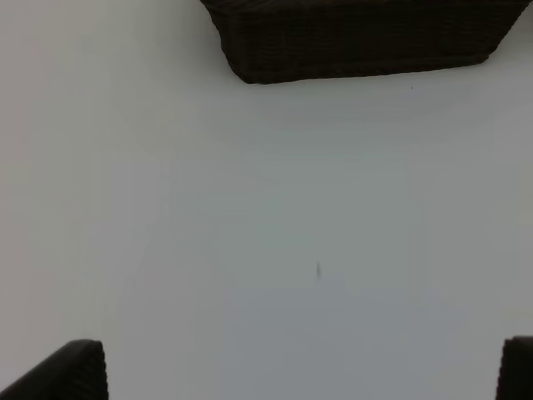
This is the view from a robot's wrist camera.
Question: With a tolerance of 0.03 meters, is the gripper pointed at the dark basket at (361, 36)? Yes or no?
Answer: No

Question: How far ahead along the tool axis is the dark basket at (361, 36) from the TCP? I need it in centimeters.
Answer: 39.7 centimeters

